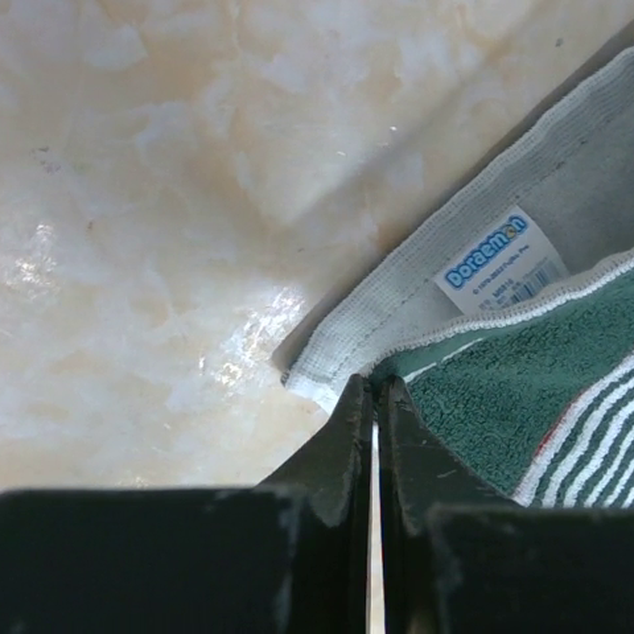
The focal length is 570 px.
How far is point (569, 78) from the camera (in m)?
0.168
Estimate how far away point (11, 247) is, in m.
0.135
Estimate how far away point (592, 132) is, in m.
0.176
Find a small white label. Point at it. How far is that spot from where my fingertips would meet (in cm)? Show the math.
Where the fingertips would meet: pixel (377, 391), depth ≈ 14.9 cm
Small white label: pixel (510, 263), depth ≈ 17.8 cm
Ahead = object depth - fingertip depth = 17.8 - 14.9 = 2.9 cm
Right of the fingertips ≈ 4.1 cm
Down from the fingertips ≈ -3.6 cm
Total distance = √(ahead² + right² + down²) = √(2.9² + 4.1² + (-3.6)²) = 6.2 cm
